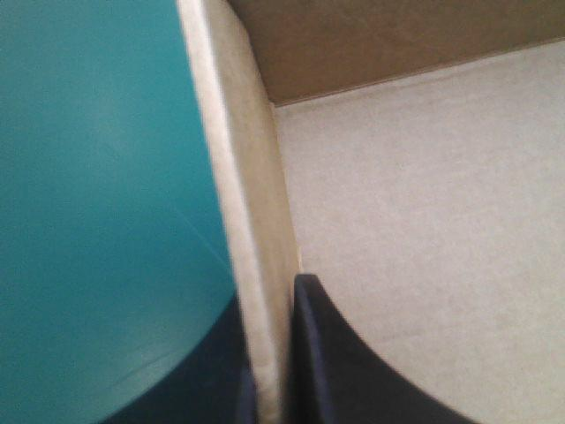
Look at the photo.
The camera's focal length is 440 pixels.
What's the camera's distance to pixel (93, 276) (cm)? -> Approx. 31.0cm
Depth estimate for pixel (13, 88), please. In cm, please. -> Approx. 34.9cm
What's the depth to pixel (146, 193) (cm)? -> Approx. 31.4cm
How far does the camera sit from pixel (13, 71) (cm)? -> Approx. 35.2cm
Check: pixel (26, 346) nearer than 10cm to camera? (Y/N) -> N
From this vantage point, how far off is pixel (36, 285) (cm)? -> Approx. 31.6cm
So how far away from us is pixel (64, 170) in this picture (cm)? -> Approx. 32.9cm
